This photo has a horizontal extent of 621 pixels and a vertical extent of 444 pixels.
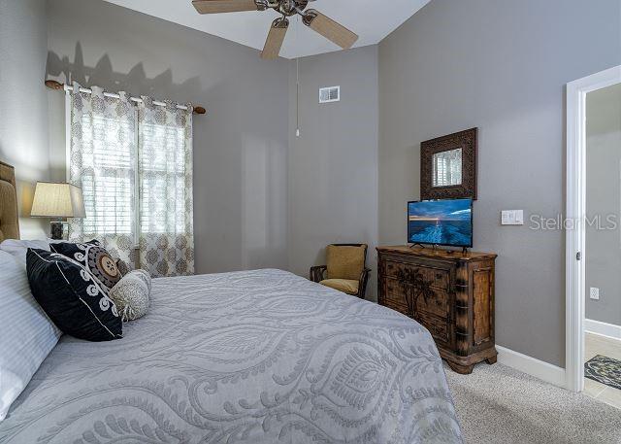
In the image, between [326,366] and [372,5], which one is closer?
[326,366]

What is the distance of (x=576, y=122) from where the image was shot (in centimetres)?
196

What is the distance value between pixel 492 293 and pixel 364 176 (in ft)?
6.64

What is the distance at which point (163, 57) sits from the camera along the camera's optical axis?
3.25 meters

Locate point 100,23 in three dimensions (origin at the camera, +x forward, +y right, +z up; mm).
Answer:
(2947, -2117, 1995)

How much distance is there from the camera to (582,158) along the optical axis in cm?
197

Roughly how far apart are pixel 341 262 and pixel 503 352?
5.99ft

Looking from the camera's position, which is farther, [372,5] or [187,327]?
[372,5]

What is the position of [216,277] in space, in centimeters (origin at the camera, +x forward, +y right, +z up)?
(213, -68, -40)

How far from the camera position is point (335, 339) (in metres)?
1.07

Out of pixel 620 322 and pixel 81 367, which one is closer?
pixel 81 367

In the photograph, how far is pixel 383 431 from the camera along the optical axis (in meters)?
0.98

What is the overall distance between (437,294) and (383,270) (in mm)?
632

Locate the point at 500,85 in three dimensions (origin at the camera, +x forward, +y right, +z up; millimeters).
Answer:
(2422, 1571, 1133)

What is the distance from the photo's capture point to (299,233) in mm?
4039

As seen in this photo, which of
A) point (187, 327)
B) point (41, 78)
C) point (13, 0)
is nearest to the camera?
point (187, 327)

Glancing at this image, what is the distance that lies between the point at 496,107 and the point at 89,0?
3.98 m

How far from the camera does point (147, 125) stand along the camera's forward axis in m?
3.04

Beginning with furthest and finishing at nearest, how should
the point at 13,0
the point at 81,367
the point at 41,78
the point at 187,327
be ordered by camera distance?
the point at 41,78
the point at 13,0
the point at 187,327
the point at 81,367

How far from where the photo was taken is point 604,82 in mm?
1846

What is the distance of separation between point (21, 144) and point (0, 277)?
177cm

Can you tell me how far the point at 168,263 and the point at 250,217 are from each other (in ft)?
3.68

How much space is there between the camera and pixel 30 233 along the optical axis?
2268 millimetres
